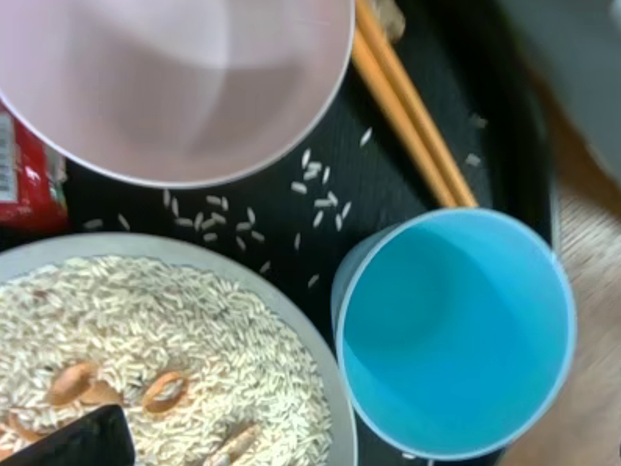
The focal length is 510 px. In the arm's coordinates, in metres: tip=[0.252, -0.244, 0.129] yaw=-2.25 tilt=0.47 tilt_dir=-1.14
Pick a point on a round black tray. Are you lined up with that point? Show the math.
Round black tray: pixel (454, 47)
Going straight down, the gripper lands at: (315, 320)
Offset right in the image ≈ 0.063 m
Offset up in the image ≈ 0.122 m
Image right, in the arm's axes = (cos(yaw), sin(yaw)) = (cos(-2.25), sin(-2.25)) = (-0.628, -0.778)
Image up, in the arm's axes = (-sin(yaw), cos(yaw)) = (0.778, -0.628)
Move = offset right × image right + offset up × image up = 0.063 × (-0.628, -0.778) + 0.122 × (0.778, -0.628) = (0.055, -0.126) m
Goal = tip + move = (0.252, -0.244) + (0.055, -0.126) = (0.307, -0.370) m
Length of the move = √(0.055² + (-0.126)²) = 0.137 m
Lined up (within 0.02 m)? 0.137 ≥ 0.02, so no
